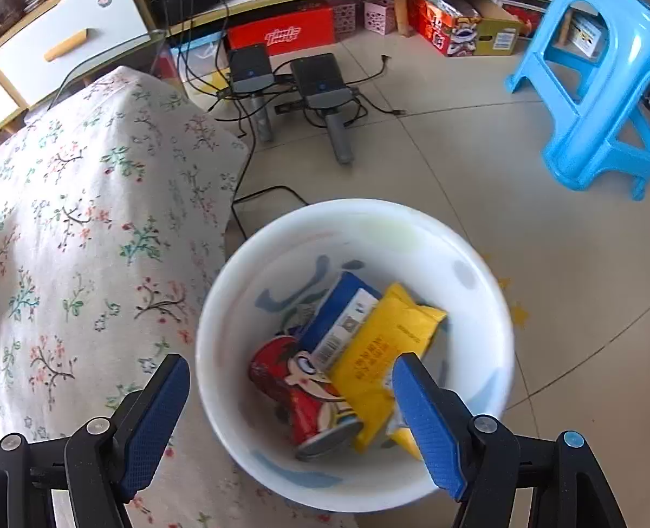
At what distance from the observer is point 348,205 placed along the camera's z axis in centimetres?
21.5

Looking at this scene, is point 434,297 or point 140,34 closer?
point 434,297

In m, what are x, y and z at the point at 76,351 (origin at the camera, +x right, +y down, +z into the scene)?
(-0.165, 0.058, 0.172)

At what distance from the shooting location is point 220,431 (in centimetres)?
16.2

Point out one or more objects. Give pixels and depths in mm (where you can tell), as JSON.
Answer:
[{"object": "long wooden cabinet", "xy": [36, 48]}, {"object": "blue plastic stool", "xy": [615, 91]}, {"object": "pale tiled floor", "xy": [480, 173], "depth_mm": 608}, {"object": "white bin", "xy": [355, 346], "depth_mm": 263}]

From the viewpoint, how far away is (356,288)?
0.916 feet

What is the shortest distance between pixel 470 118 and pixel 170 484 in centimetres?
81.8

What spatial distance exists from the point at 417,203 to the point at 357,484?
1.645 feet

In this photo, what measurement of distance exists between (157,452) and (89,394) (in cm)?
13.8

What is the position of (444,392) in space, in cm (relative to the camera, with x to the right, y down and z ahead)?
(3.5, 3.7, 8.8)

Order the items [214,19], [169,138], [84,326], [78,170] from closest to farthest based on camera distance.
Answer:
[84,326]
[78,170]
[169,138]
[214,19]

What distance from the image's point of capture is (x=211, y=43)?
0.67m

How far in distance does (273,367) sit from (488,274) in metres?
0.15

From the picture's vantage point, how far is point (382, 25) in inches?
30.85

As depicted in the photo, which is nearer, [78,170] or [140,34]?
[78,170]

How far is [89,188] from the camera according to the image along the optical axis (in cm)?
22.3

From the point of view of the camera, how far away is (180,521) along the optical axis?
131 millimetres

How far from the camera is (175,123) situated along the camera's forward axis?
350 millimetres
